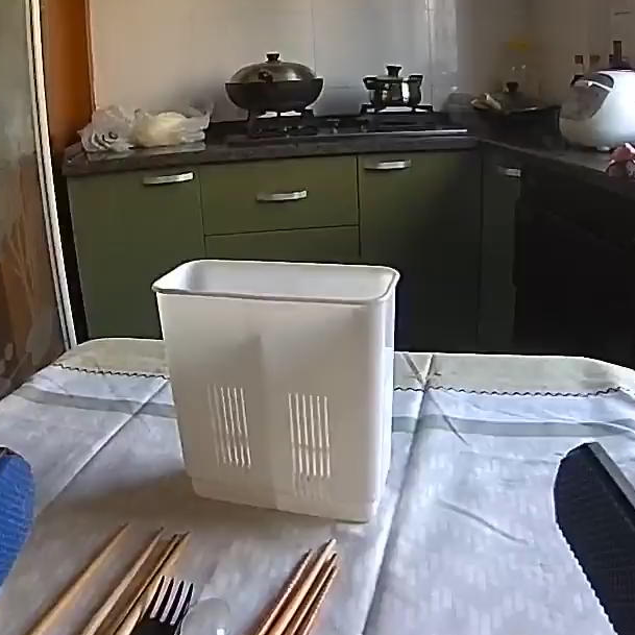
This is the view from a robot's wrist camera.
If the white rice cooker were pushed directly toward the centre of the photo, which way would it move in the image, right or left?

Left

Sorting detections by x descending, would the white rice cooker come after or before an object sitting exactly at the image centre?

Before

